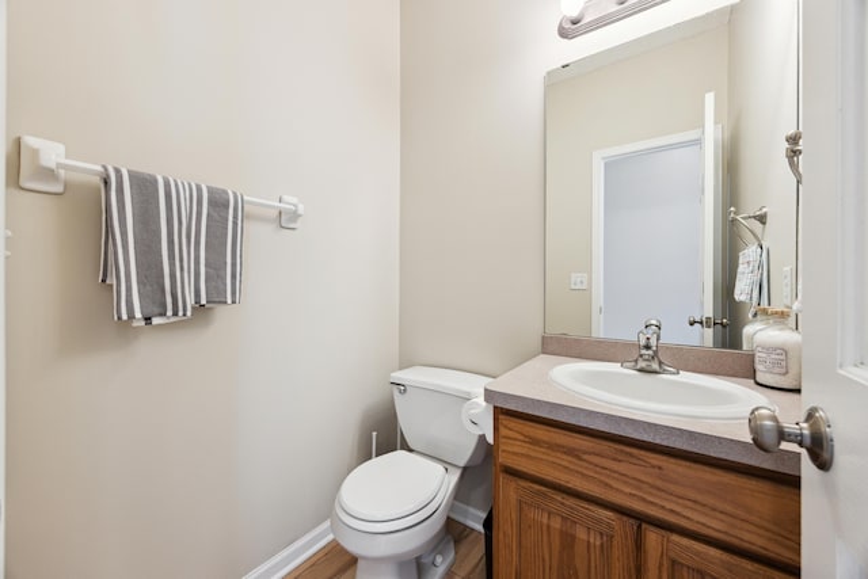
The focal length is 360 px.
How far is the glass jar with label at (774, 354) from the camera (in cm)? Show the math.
Edges: (778, 308), (778, 389)
True size ≈ 20.5 cm
Size in pixels = 389 - 308 = 81 px
Distance = focal length · true size / size in pixels = 360 · 20.5 / 81 = 91.1 cm
